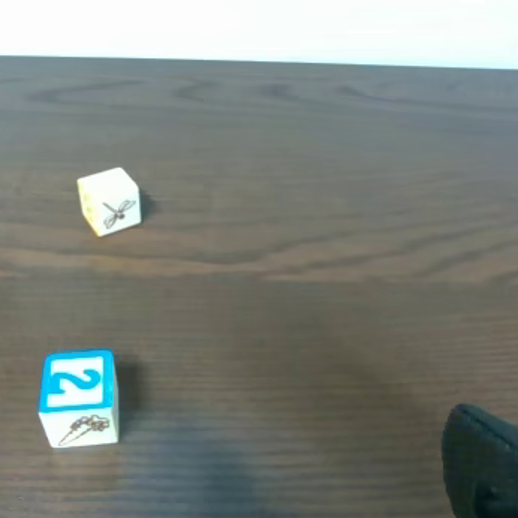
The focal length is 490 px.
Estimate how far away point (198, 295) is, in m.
0.283
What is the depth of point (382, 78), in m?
0.529
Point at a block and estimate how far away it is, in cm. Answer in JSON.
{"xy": [78, 379], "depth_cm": 20.6}
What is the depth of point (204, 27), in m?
0.536
